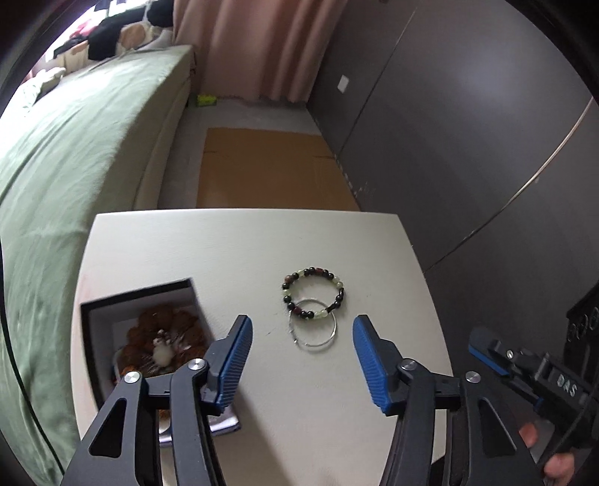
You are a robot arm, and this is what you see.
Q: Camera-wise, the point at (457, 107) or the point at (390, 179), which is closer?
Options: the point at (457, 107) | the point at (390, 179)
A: the point at (457, 107)
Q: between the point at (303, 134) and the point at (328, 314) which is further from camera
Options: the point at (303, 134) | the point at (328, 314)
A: the point at (303, 134)
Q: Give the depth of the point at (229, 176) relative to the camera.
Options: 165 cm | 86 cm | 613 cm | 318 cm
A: 86 cm
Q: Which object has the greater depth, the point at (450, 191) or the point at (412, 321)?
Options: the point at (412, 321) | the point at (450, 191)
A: the point at (450, 191)
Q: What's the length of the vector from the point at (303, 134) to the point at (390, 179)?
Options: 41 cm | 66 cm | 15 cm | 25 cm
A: 66 cm
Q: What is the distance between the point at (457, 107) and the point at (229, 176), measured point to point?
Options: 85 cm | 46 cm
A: 85 cm
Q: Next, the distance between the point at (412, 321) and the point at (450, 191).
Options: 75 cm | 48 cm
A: 48 cm
